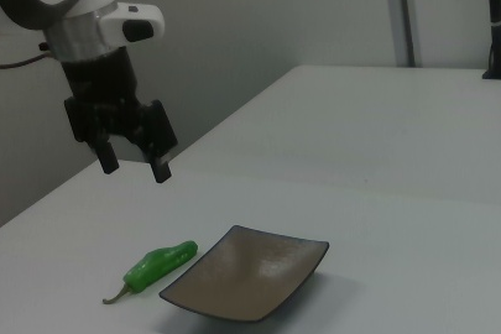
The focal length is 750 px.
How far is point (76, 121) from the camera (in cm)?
94.0
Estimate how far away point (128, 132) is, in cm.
89.2
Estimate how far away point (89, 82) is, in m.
0.849
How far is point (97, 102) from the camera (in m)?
0.863
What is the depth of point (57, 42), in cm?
82.1
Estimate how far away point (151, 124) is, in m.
0.871
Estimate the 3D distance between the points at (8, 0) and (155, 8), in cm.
20.3
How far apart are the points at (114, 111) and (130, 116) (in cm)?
2.5
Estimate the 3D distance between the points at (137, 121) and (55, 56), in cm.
11.8
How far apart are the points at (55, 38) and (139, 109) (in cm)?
11.7
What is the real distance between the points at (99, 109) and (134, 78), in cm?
6.1
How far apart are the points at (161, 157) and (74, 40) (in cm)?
16.8
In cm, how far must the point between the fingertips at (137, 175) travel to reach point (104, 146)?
5.7
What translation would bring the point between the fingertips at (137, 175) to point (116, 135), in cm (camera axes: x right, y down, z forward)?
-1.4, -4.5, -4.2
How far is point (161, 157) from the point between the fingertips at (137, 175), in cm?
6.6
